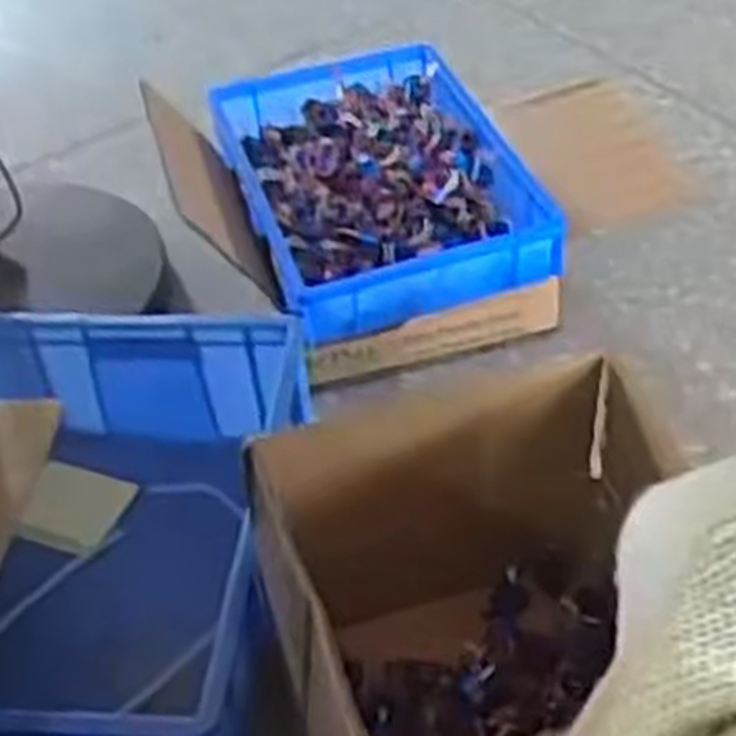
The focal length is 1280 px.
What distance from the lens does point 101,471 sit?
134.5cm

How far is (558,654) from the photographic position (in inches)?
43.19

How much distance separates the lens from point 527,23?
1.94m

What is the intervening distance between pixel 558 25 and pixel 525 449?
103.4 cm

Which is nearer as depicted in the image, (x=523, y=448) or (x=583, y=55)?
(x=523, y=448)

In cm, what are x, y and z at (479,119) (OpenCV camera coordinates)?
(12.6, -28.1, 144.0)

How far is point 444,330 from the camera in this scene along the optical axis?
1.38 meters

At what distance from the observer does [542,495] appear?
3.744 feet

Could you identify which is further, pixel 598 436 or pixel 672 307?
pixel 672 307

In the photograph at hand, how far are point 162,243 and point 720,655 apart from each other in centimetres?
145.7

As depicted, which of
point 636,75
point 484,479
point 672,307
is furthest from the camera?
point 636,75

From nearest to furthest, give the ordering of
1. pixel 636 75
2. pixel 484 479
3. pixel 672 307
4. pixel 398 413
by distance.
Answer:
pixel 398 413, pixel 484 479, pixel 672 307, pixel 636 75

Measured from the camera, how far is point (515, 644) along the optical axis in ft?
3.61

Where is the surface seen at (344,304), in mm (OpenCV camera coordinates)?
(-23, -63, 1265)

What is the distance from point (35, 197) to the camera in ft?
5.37

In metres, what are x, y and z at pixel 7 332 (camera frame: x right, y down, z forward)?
(-0.356, -0.035, 1.293)

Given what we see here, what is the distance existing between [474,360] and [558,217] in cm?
22.9

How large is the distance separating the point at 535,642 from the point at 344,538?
0.646 feet

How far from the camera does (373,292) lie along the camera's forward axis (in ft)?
4.13

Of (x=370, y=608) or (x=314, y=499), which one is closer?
(x=314, y=499)

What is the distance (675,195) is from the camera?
1.56 metres

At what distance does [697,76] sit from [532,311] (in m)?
0.62

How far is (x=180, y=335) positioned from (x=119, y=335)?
0.200 ft
